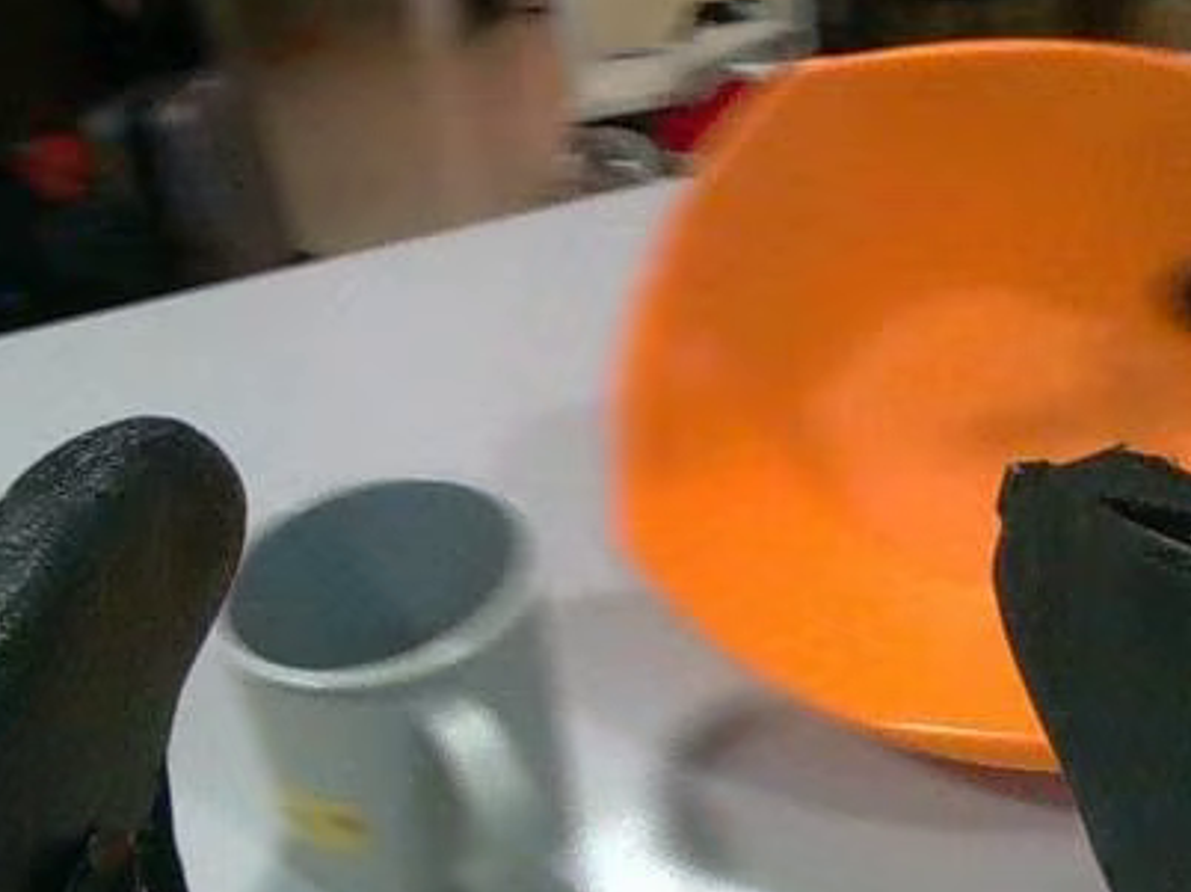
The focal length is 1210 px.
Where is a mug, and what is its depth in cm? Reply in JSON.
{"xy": [460, 766], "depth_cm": 24.8}
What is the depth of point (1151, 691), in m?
0.078
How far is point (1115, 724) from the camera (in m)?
0.082
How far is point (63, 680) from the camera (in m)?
0.068
